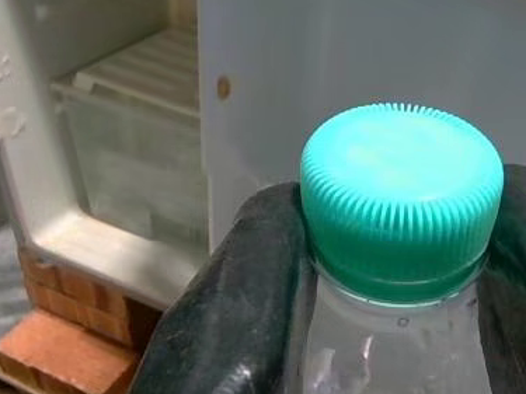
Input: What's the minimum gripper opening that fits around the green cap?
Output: Looks like 0.027 metres.
